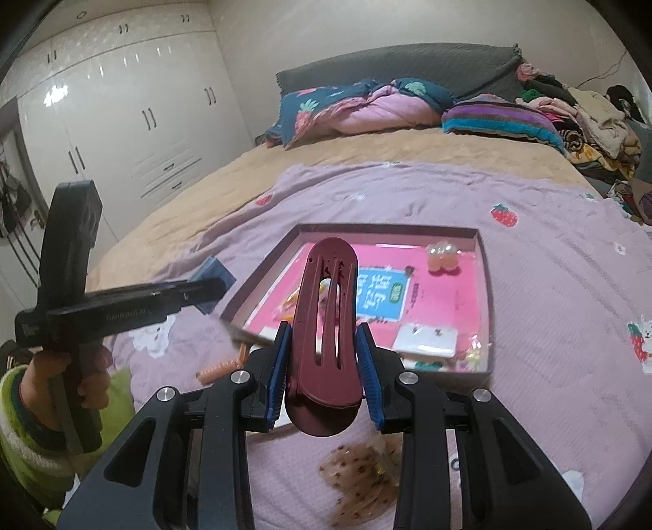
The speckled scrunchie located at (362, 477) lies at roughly 13.8 cm from the camera.
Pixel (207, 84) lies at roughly 194.7 cm from the camera.
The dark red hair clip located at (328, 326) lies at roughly 11.3 cm from the camera.
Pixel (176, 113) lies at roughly 177.4 cm from the camera.
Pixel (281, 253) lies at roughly 40.5 cm from the camera.
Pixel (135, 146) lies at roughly 152.6 cm from the camera.
